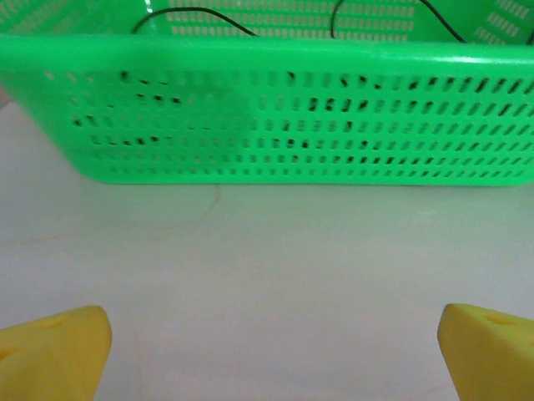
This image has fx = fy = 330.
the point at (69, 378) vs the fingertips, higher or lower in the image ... lower
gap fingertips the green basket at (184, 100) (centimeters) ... 9.0
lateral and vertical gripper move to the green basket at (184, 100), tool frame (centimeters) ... 3.5 left; 5.1 up
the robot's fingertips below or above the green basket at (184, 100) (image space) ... below
